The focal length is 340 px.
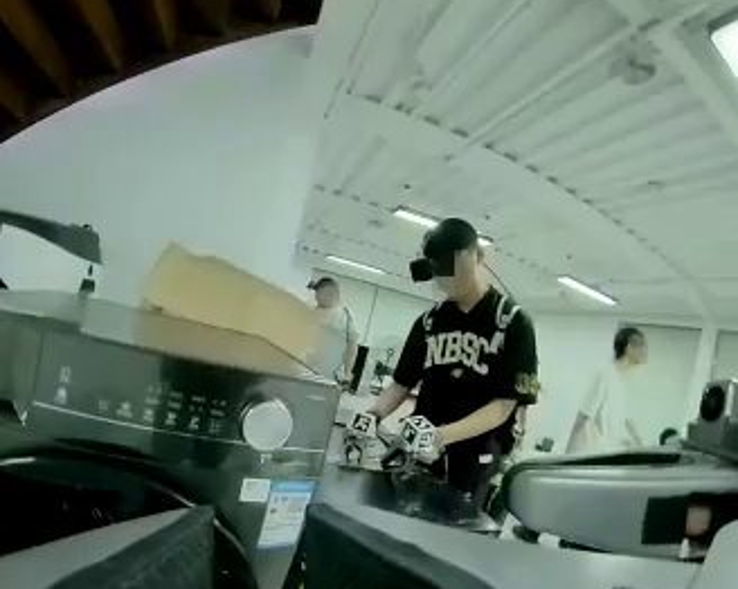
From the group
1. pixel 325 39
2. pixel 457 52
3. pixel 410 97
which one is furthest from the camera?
pixel 410 97

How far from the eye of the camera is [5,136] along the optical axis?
1003 millimetres

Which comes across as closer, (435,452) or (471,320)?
(435,452)

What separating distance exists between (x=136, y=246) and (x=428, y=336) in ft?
4.23

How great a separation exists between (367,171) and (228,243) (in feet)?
7.86

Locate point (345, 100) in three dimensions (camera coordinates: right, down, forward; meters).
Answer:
(-0.105, -1.415, 2.394)

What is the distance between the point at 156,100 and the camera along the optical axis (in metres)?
1.33

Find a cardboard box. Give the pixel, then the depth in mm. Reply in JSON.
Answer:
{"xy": [230, 300], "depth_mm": 967}

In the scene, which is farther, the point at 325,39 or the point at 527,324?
the point at 325,39

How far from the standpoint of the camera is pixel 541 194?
3.07 m

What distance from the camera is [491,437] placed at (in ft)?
3.60

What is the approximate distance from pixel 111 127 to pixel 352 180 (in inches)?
109.99

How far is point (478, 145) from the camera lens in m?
2.76

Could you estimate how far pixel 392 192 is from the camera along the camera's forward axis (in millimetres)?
3911

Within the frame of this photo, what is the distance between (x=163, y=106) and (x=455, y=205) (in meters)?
3.17

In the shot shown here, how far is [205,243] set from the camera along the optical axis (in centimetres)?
143.3

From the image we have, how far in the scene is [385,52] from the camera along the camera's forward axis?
1950 millimetres

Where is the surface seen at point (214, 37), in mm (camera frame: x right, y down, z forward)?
(-658, -1324, 1405)
